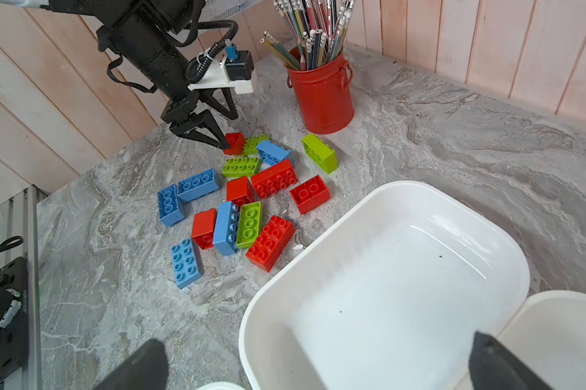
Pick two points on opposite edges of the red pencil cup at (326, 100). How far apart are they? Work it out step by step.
Actual size ≈ 10.8 cm
Endpoints: (317, 68), (336, 131)
Size in pixels = √((336 − 317)² + (131 − 68)²) = 66 px
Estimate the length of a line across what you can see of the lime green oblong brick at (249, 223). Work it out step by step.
Actual size ≈ 6.8 cm
Endpoints: (246, 248), (252, 202)
Size in pixels = √((252 − 246)² + (248 − 202)²) = 46 px
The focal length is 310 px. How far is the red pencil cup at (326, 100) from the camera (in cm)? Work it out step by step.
Distance from the camera = focal length × actual size ÷ size in pixels = 310 × 10.8 ÷ 66 = 50.7 cm
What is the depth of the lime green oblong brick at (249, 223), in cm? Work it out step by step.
Distance from the camera = focal length × actual size ÷ size in pixels = 310 × 6.8 ÷ 46 = 45.8 cm
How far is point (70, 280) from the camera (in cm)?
46.6
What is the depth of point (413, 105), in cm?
52.4
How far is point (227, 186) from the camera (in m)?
0.466
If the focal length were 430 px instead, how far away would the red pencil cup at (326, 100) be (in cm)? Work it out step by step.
Distance from the camera = focal length × actual size ÷ size in pixels = 430 × 10.8 ÷ 66 = 70.4 cm
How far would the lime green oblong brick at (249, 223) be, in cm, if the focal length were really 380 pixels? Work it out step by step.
Distance from the camera = focal length × actual size ÷ size in pixels = 380 × 6.8 ÷ 46 = 56.2 cm
